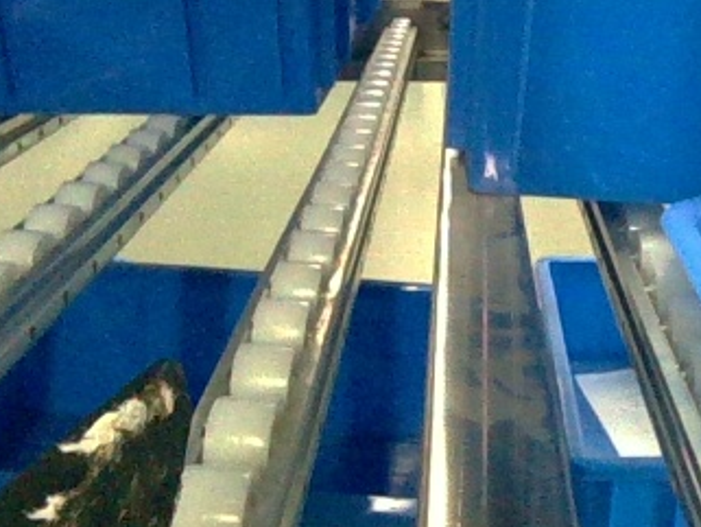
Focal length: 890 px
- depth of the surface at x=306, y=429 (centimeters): 33.1
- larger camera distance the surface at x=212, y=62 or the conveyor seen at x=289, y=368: surface at x=212, y=62
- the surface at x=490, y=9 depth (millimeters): 376
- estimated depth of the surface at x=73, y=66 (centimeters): 65.3
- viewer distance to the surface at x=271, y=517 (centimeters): 28.3
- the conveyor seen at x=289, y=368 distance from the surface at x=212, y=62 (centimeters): 35.5
